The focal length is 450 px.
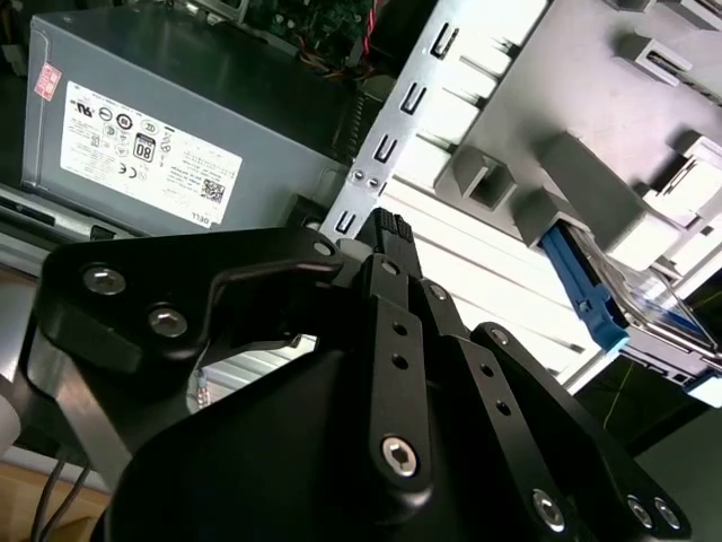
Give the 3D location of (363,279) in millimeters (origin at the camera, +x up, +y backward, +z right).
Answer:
(-3, -116, 1)

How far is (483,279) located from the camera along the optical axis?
16.51 inches

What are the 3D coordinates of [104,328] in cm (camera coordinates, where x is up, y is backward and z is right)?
(-0.9, -6.6, -3.8)

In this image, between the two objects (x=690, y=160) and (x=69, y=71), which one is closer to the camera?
(x=69, y=71)

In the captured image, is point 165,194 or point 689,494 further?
point 689,494

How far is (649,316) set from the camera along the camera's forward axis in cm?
26.1

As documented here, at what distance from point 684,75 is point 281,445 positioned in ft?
1.15

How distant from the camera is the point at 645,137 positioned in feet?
1.09

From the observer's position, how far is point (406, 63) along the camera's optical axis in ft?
0.53

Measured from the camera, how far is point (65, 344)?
69mm

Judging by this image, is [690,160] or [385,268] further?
[690,160]

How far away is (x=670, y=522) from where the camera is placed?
0.08 meters

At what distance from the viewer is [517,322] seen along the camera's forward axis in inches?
17.53

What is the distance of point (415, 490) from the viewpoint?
2.37 inches

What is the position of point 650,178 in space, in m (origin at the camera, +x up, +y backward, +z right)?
(0.071, -0.347, 0.229)

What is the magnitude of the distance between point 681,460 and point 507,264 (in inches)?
70.01

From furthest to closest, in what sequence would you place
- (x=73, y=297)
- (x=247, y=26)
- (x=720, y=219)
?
1. (x=720, y=219)
2. (x=247, y=26)
3. (x=73, y=297)

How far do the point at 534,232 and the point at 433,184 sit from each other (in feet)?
0.29

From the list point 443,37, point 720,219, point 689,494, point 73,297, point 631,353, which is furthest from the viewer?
point 689,494

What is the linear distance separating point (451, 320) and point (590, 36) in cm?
28.3

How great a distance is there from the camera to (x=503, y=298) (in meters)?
0.43

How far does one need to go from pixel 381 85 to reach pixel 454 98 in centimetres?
6.0

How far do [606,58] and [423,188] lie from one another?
0.513 ft
